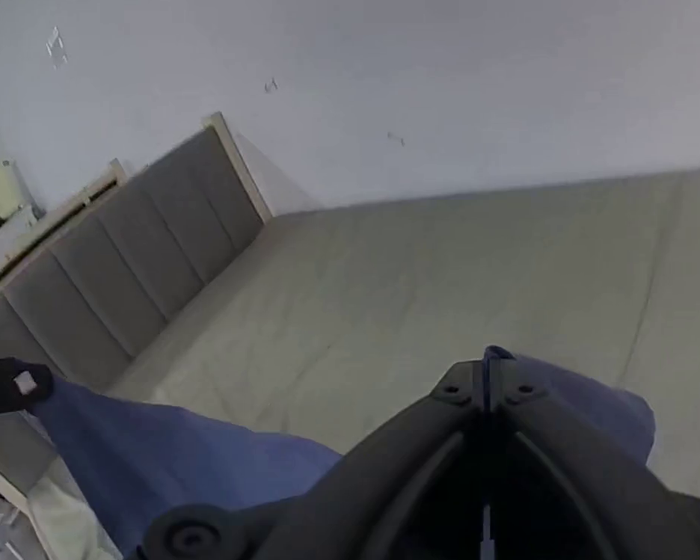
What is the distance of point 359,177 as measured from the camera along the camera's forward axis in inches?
45.35

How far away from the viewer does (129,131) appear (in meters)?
1.66

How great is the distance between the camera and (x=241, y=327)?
0.95 metres

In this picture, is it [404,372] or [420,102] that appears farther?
[420,102]

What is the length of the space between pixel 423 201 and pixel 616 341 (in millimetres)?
653

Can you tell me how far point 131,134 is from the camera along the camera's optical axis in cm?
165.1

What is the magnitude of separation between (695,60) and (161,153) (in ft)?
5.89

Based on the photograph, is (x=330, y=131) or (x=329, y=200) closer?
(x=330, y=131)

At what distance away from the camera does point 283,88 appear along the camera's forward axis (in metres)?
1.08

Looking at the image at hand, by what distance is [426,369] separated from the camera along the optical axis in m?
0.63

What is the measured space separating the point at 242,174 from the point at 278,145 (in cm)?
19.0

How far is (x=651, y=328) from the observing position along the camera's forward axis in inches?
18.57

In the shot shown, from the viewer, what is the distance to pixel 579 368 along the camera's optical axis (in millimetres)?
495

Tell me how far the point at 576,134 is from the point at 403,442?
0.89m

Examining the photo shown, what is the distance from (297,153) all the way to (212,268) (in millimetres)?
426

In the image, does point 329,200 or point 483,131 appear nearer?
point 483,131

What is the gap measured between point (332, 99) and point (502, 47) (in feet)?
1.52

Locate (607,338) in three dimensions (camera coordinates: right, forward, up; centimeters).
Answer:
(34.0, 50.3, -9.4)

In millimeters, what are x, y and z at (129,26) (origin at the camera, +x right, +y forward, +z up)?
(-870, 1258, 823)

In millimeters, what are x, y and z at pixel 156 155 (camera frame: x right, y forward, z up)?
(-829, 1643, 459)

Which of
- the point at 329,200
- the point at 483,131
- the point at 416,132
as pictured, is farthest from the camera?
the point at 329,200

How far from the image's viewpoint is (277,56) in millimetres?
1025

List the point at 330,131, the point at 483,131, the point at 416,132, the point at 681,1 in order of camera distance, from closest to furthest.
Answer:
1. the point at 681,1
2. the point at 483,131
3. the point at 416,132
4. the point at 330,131
